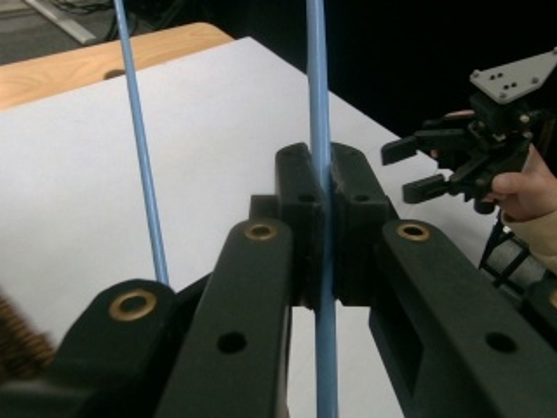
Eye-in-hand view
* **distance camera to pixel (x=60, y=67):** 49.5 cm
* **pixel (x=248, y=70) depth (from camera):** 58.5 cm
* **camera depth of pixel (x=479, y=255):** 46.7 cm
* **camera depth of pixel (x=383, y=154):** 41.0 cm
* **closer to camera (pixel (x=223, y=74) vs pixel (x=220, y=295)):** Pixel (x=220, y=295)
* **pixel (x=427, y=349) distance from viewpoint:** 5.9 cm
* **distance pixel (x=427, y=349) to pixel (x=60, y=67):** 57.1 cm
